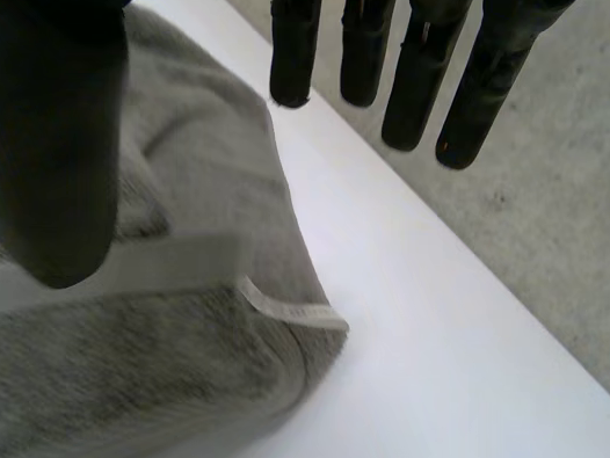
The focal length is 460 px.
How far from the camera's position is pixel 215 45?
626mm

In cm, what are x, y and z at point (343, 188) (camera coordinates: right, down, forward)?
(4.5, -4.8, 54.1)

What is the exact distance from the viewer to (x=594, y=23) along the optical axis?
53.2 centimetres

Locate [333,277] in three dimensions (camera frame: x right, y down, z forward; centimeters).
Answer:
(2.5, 4.3, 40.7)

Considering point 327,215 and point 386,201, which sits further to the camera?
point 386,201

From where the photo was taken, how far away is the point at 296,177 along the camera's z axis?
1.616ft

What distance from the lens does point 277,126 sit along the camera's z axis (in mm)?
558

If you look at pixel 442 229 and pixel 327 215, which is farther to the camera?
pixel 442 229

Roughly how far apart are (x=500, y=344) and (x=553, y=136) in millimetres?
266

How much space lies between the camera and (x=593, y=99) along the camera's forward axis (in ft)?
1.776

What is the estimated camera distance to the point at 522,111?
0.584 meters

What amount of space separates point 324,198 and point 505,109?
0.282 m

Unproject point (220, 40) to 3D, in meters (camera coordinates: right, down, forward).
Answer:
(-0.122, -0.274, 0.658)

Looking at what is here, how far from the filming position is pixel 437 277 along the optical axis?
523 mm

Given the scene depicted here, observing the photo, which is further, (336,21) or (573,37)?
(336,21)

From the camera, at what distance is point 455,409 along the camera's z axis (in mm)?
372

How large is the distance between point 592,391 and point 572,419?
100mm

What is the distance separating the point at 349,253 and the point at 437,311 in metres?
0.112

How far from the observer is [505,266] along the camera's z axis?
2.031 feet

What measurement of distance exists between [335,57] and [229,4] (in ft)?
0.821

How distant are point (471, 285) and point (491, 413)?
190 mm
